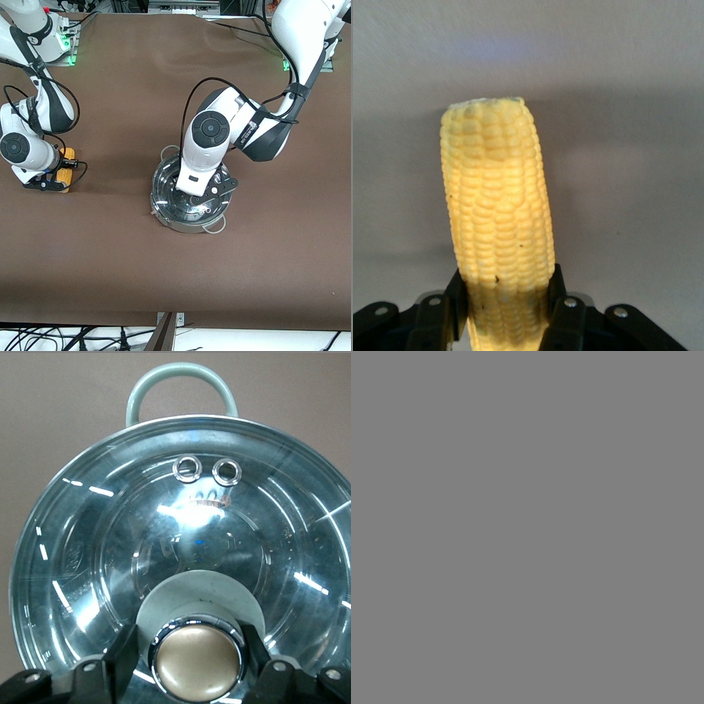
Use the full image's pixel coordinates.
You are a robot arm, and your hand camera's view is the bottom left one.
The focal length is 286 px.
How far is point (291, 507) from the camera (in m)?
0.182
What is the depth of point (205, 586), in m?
0.150
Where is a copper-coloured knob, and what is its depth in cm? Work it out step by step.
Position in the image: (194, 666)
Endpoints: (161, 640), (232, 685)
Span in pixels = √((232 - 161)² + (685 - 640)²) = 84 px
Physical span ≈ 3.7 cm
Distance = focal length · physical span / span in pixels = 286 · 3.7 / 84 = 12.6 cm
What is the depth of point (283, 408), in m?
0.299
